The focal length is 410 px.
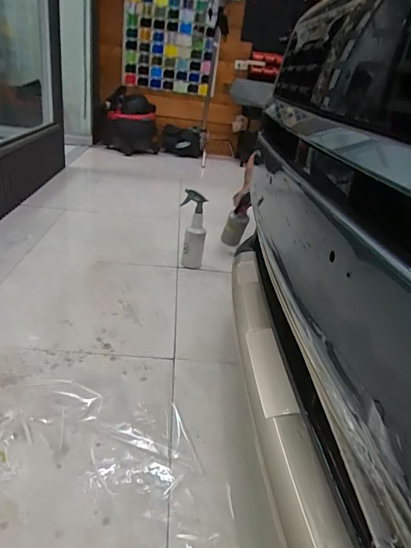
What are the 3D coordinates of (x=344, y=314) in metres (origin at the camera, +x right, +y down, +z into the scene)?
(0.131, 0.038, 0.388)

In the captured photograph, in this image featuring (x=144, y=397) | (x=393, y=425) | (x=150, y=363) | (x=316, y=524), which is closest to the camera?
(x=393, y=425)

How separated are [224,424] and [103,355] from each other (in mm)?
385

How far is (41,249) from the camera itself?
165.0 cm

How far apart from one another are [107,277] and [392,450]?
4.296ft

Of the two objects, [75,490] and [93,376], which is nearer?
[75,490]

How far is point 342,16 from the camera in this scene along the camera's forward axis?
531 mm

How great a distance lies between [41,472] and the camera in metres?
0.78

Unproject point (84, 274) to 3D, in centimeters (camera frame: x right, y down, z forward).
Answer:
(-45.1, 0.1, 153.9)

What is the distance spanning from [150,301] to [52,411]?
500 mm

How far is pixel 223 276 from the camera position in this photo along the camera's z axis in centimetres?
160.7

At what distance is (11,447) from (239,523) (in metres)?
0.46

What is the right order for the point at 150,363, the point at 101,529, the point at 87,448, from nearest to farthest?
the point at 101,529, the point at 87,448, the point at 150,363

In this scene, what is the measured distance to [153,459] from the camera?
0.84 m

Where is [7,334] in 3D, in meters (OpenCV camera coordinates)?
(-0.558, 0.170, 1.159)

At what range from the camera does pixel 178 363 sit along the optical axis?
3.596 feet

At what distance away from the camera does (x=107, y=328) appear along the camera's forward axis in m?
1.20

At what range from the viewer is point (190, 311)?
142.7 cm

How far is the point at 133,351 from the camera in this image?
3.710ft

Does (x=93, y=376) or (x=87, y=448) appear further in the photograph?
(x=93, y=376)

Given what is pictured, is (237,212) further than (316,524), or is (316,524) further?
(237,212)

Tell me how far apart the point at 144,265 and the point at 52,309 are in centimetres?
40.9

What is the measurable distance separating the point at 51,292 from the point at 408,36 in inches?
51.68
